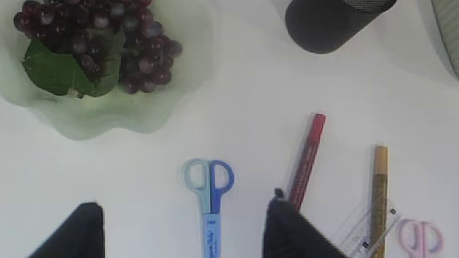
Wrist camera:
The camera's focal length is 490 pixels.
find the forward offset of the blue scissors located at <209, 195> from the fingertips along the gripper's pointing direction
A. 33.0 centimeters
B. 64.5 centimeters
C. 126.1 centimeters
A
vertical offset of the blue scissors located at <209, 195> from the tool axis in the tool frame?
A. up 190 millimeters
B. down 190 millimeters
B
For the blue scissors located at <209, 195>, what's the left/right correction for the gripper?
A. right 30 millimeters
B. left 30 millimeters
A
